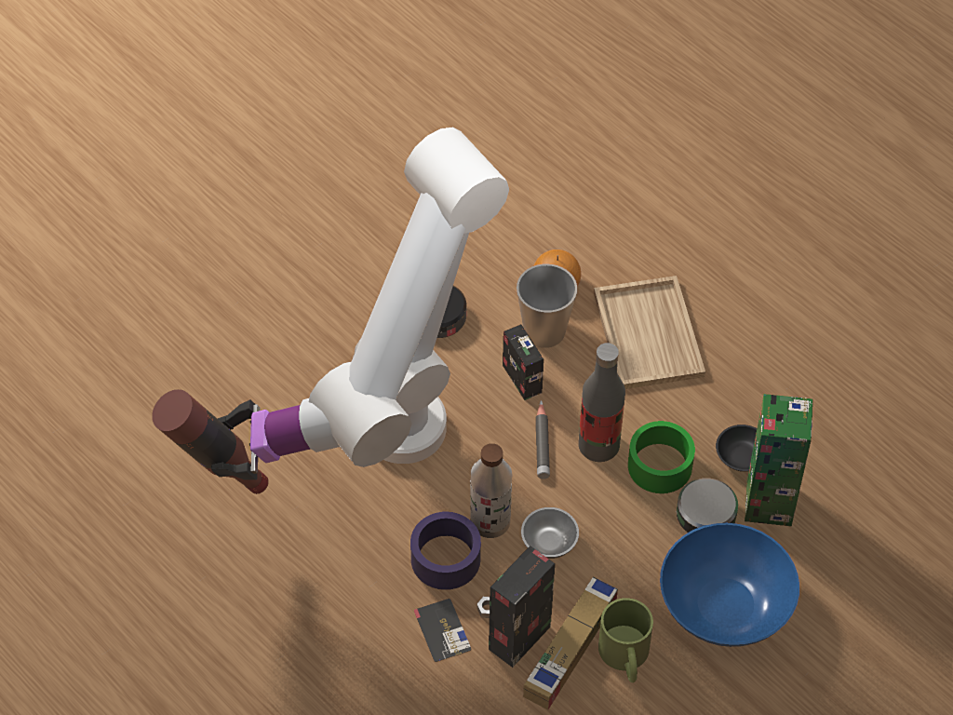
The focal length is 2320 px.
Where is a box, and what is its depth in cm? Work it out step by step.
Position in the image: (522, 362)
Edge pixels: (503, 331), (541, 392)
Apparent size = sqrt((541 - 503)^2 + (392 - 331)^2) = 72 px
Real size ≈ 10.9 cm
Depth = focal length * real size / apparent size = 2320 * 10.9 / 72 = 351.2 cm
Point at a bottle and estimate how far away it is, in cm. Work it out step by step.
Position in the image: (602, 408)
Edge pixels: (581, 400), (624, 404)
Apparent size = sqrt((624 - 581)^2 + (404 - 400)^2) = 43 px
Real size ≈ 6.0 cm
Depth = focal length * real size / apparent size = 2320 * 6.0 / 43 = 323.7 cm
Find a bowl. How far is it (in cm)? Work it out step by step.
Position in the image: (736, 446)
Edge pixels: (730, 466), (738, 425)
Apparent size = sqrt((738 - 730)^2 + (466 - 425)^2) = 42 px
Real size ≈ 6.2 cm
Depth = focal length * real size / apparent size = 2320 * 6.2 / 42 = 342.5 cm
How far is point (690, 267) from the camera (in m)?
3.53
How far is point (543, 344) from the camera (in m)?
3.43
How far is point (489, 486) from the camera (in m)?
3.15
